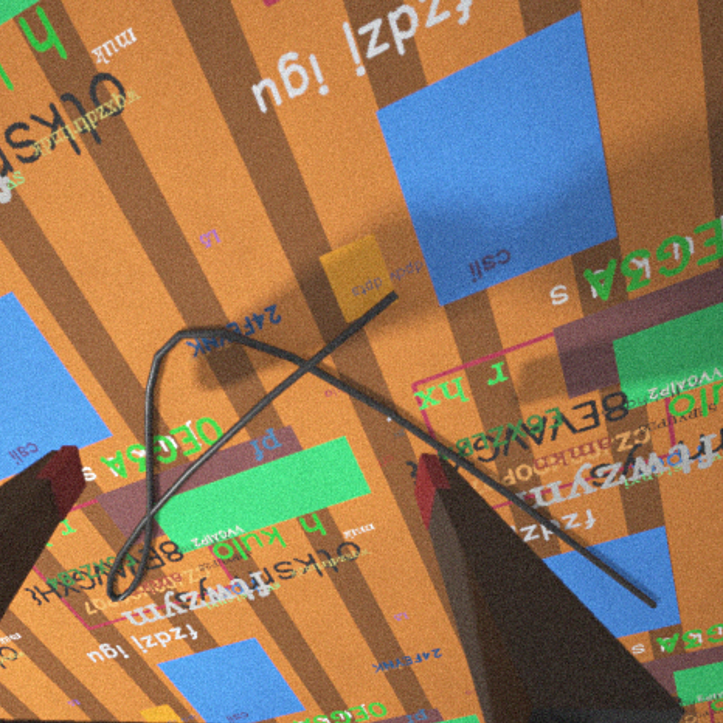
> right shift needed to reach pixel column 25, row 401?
no
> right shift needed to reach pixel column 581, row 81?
yes
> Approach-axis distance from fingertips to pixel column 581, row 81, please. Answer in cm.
4
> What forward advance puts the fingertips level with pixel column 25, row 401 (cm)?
4
